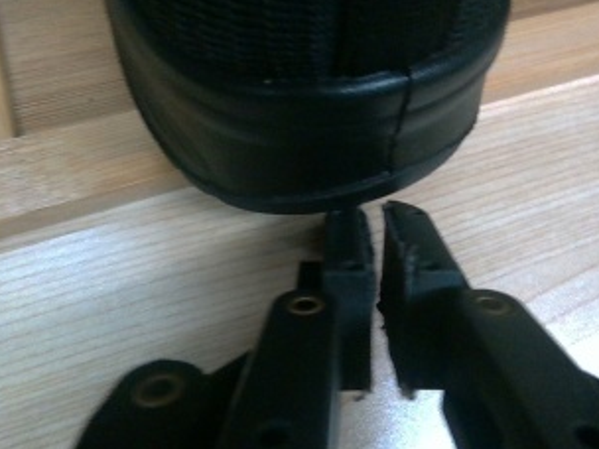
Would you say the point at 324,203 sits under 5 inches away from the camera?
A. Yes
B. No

A

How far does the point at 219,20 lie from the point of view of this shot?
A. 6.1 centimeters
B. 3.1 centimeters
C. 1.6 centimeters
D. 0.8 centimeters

A

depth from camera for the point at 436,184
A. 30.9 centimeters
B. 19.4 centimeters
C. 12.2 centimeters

C

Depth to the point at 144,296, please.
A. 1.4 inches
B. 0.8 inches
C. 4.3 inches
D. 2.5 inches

C

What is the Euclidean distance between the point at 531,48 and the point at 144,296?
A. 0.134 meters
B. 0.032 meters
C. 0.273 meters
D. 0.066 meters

A

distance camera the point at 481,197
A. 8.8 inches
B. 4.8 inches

B

